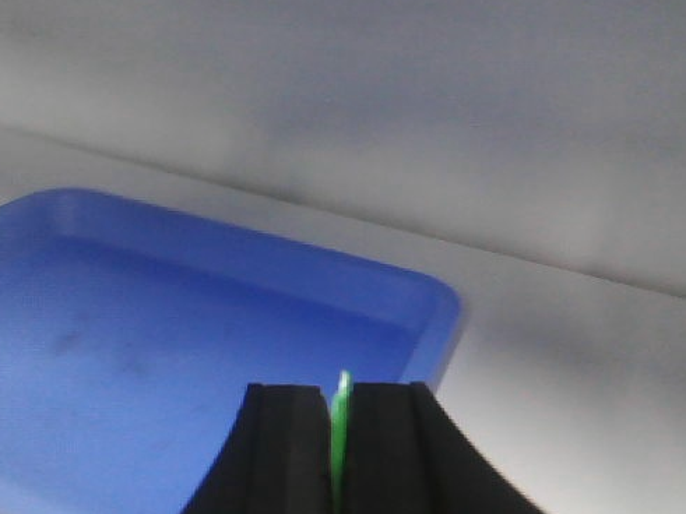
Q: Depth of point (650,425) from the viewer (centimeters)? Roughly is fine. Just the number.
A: 38
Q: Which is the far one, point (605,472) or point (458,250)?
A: point (458,250)
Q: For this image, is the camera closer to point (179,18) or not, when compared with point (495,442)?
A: no
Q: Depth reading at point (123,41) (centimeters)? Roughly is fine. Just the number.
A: 63
